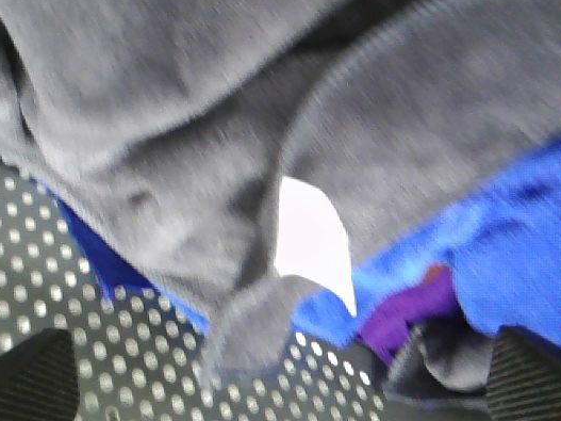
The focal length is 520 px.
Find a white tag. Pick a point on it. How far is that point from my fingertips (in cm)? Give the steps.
Where the fingertips would meet: at (283, 365), depth ≈ 12.1 cm
White tag: at (311, 239), depth ≈ 17.1 cm
Ahead = object depth - fingertip depth = 17.1 - 12.1 = 5.0 cm
Right of the fingertips ≈ 0.9 cm
Down from the fingertips ≈ -2.8 cm
Total distance = √(ahead² + right² + down²) = √(5.0² + 0.9² + (-2.8)²) = 5.8 cm
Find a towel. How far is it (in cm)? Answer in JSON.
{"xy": [159, 155], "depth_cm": 18.1}
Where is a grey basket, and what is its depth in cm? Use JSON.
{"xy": [159, 411], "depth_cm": 24.2}
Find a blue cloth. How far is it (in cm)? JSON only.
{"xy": [509, 261], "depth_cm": 20.0}
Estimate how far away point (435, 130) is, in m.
0.160
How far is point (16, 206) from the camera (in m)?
0.268
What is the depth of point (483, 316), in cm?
21.7
